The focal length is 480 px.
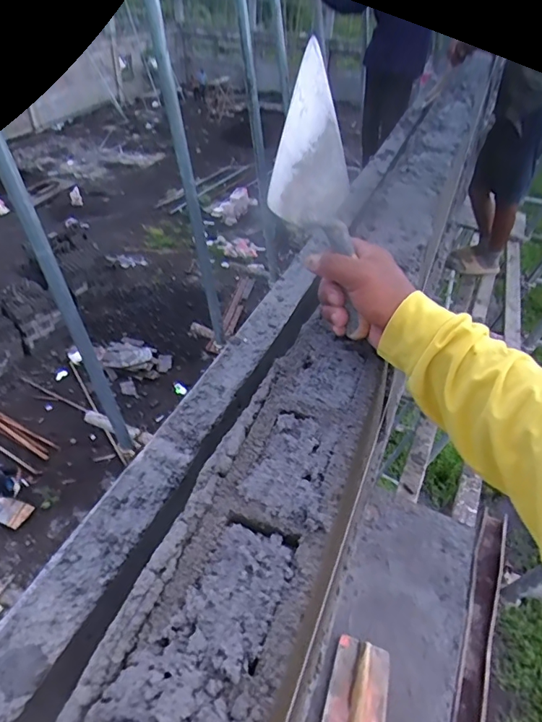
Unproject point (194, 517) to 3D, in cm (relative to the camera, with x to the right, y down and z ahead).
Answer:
(-5.9, 11.9, 36.7)

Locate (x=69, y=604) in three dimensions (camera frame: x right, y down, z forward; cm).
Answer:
(-29.3, 35.4, 70.1)

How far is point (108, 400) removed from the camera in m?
1.719

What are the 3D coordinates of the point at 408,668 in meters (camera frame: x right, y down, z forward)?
(0.358, 0.800, 1.256)

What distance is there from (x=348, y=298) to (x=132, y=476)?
0.571 m

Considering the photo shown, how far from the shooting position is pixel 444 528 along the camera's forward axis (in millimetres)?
1561

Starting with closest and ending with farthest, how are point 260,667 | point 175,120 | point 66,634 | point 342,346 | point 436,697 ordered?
point 260,667 < point 342,346 < point 66,634 < point 436,697 < point 175,120

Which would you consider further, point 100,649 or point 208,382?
point 208,382

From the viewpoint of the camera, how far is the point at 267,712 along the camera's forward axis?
0.279m

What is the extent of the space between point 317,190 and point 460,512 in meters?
1.407

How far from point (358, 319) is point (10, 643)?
0.638 meters

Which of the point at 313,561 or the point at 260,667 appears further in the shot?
the point at 313,561

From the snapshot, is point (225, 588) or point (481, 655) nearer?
point (225, 588)

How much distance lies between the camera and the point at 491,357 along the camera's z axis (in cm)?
40.5

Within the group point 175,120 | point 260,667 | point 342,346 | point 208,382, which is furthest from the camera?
point 175,120

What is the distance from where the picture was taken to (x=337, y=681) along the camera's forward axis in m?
1.215

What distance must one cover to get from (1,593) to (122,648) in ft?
4.622

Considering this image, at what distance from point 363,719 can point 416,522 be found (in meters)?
0.586

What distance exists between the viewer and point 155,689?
28.2 cm

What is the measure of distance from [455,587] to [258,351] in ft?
3.059

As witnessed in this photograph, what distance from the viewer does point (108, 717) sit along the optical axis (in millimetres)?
276

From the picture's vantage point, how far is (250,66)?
1.999m

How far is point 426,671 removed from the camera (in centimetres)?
125.5
